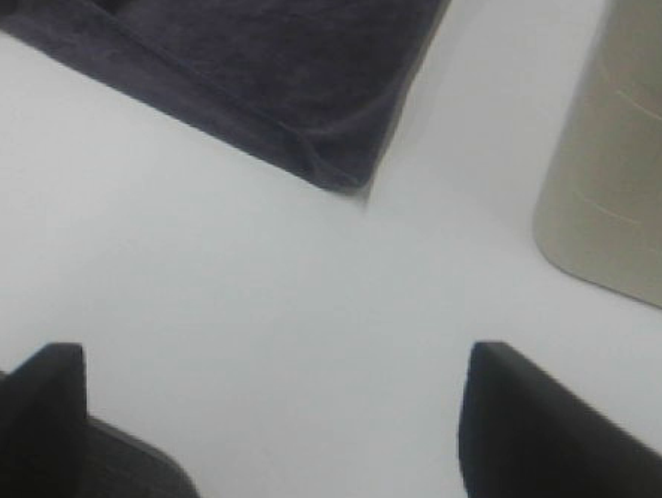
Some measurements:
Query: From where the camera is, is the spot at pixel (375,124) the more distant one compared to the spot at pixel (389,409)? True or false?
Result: true
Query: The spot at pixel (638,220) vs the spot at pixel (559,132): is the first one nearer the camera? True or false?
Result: true
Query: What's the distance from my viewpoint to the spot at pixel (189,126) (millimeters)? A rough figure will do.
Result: 476 millimetres
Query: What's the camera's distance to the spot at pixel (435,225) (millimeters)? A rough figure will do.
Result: 446 millimetres
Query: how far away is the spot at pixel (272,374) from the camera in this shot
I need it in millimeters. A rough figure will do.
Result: 388 millimetres
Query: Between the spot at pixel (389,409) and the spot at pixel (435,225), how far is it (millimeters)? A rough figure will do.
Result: 118 millimetres
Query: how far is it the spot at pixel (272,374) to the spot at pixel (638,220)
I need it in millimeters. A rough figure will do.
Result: 191 millimetres
